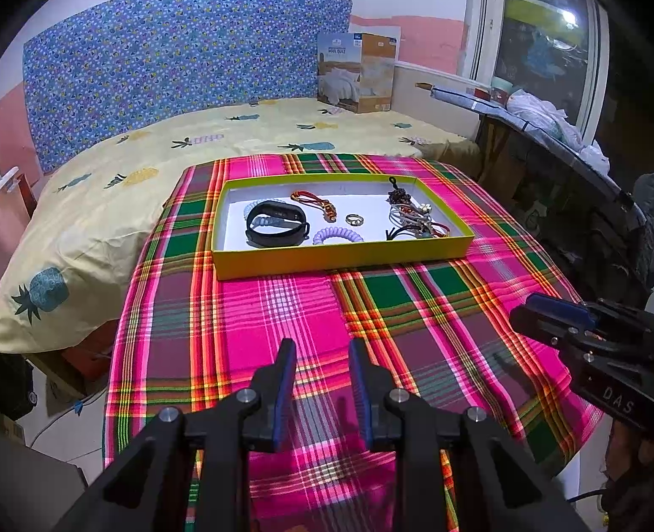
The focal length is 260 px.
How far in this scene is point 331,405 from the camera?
15.5cm

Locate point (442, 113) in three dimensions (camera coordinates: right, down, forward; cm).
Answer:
(65.7, -87.4, 118.3)

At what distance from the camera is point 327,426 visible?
0.143m

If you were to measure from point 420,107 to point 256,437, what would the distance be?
1.678 metres

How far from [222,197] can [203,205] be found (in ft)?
0.169

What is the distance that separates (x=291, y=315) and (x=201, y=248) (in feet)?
0.423

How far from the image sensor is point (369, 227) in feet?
0.997

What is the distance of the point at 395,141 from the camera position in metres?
0.900

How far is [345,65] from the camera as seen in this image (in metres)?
1.161

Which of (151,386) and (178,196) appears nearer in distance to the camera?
(151,386)

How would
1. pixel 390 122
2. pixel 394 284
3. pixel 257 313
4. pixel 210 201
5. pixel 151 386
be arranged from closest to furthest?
pixel 151 386
pixel 257 313
pixel 394 284
pixel 210 201
pixel 390 122

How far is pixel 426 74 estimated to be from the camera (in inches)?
44.00

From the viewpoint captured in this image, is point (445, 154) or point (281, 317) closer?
point (281, 317)

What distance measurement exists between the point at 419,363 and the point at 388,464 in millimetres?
83

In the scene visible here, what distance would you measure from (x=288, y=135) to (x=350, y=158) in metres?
0.471

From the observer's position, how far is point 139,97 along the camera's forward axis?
82.1 centimetres

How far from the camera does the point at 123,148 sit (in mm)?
734

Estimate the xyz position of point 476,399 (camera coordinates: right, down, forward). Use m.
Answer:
(0.117, 0.102, 0.157)

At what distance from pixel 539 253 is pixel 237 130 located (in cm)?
101.7

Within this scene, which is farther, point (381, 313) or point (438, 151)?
point (438, 151)

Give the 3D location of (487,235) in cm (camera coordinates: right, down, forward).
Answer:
(23.9, -4.8, 33.3)

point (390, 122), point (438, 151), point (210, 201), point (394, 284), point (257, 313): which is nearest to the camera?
point (257, 313)

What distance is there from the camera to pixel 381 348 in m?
0.190
